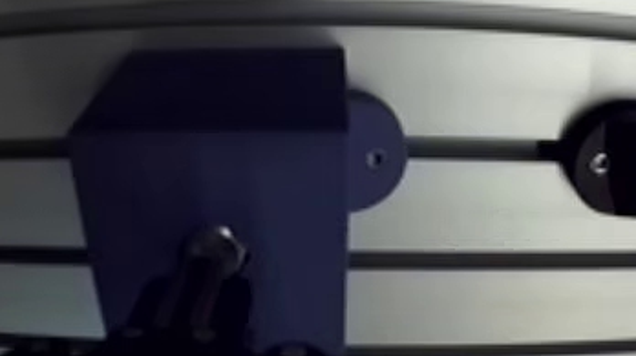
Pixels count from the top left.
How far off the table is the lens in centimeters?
It's 23.0 cm up.

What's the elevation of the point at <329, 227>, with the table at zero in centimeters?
It's 7.0 cm up.

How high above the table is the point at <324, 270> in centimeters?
It's 7.1 cm up.

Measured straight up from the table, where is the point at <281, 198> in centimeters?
Its height is 7.0 cm.

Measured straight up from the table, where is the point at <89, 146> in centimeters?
Its height is 7.0 cm.

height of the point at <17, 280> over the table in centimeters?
It's 0.0 cm up.

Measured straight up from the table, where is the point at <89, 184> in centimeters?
Its height is 7.0 cm.

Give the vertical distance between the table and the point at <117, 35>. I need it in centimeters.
It's 0.0 cm up.

